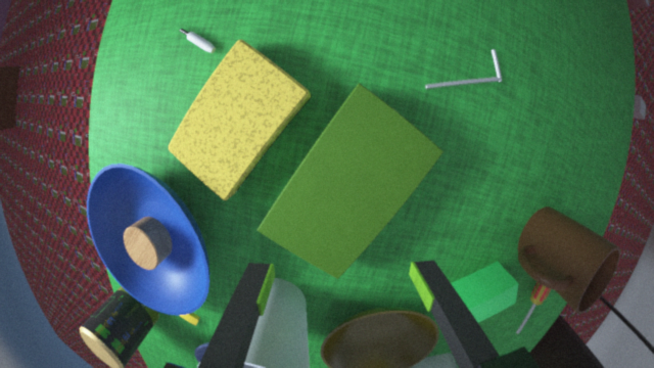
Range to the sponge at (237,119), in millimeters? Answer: approximately 161mm
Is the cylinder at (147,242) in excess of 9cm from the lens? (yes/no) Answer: yes
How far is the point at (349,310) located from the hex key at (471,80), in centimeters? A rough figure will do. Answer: approximately 25cm
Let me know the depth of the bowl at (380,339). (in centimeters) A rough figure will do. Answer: approximately 25cm
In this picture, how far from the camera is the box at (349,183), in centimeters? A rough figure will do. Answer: approximately 17cm
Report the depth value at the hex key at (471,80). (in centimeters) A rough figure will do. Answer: approximately 17cm
